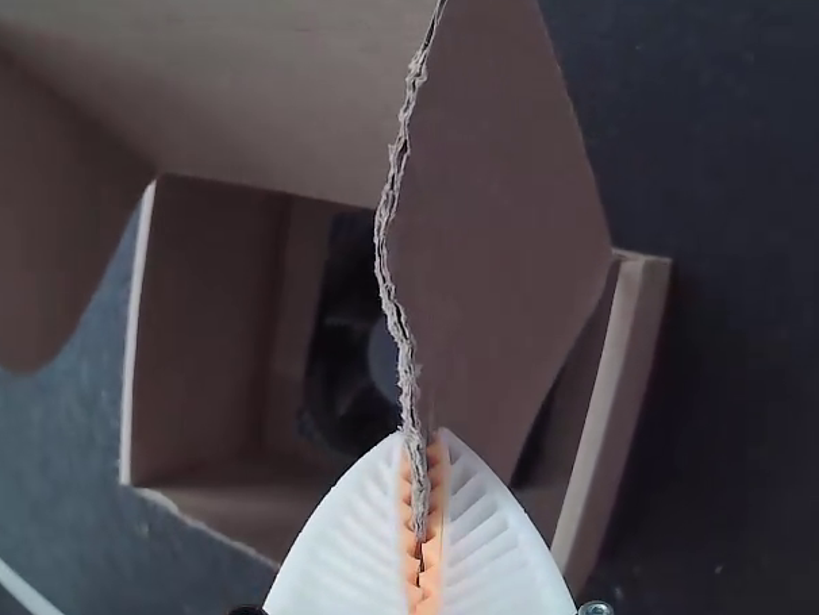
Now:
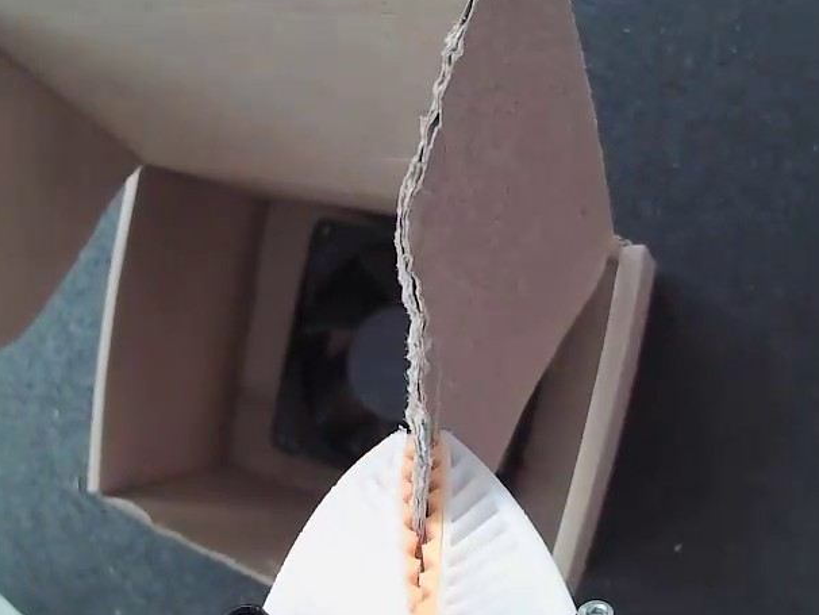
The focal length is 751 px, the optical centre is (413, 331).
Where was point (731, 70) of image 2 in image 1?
[750, 80]
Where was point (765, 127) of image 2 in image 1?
[788, 140]
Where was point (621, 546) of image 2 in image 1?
[664, 571]
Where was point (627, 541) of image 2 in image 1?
[670, 566]
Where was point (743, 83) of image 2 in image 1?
[763, 93]
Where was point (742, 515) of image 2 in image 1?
[780, 537]
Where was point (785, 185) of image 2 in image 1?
[812, 201]
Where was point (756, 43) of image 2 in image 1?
[773, 47]
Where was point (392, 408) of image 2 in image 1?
hidden
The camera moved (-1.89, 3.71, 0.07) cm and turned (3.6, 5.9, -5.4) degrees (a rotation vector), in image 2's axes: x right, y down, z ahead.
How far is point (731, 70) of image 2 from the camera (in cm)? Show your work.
In image 1: (750, 80)
Lens distortion: too large to triangulate
Depth by eye ≈ 26.1 cm
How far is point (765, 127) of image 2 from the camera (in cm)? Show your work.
In image 1: (788, 140)
Lens distortion: too large to triangulate
Depth by eye ≈ 25.6 cm
